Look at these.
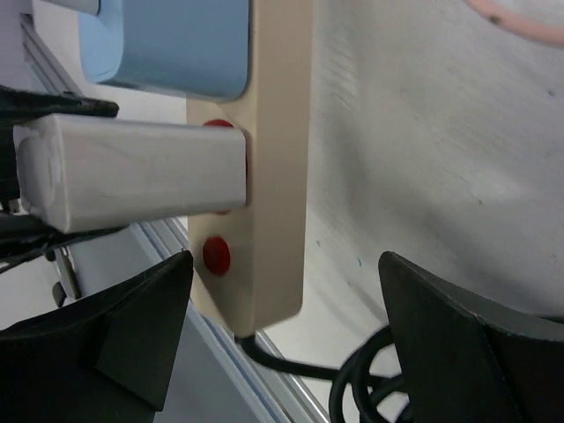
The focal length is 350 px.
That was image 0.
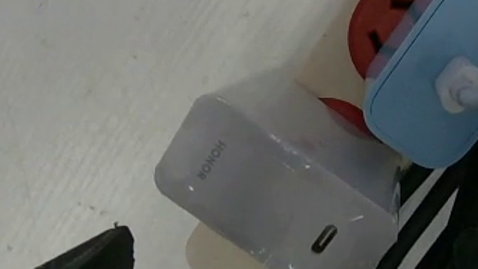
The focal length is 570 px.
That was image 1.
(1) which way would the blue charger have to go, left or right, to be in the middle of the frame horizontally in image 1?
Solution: left
